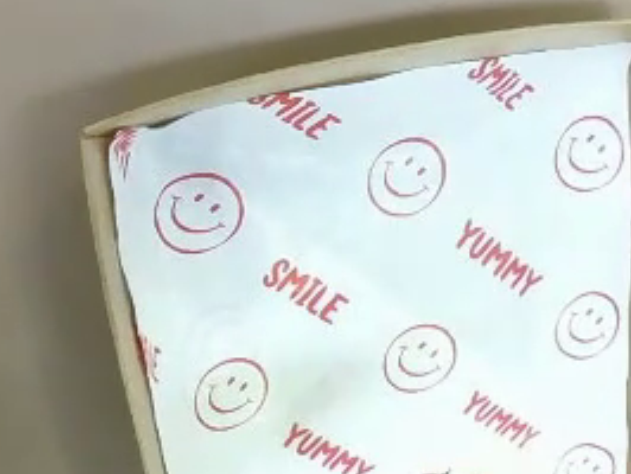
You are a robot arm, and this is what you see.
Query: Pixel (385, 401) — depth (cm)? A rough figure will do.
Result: about 20cm
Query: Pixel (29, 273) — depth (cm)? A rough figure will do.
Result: about 18cm
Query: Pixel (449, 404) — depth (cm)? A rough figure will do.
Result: about 21cm
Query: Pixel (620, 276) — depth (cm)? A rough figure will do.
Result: about 20cm
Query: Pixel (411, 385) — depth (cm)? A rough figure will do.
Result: about 20cm
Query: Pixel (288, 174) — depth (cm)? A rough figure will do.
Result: about 17cm
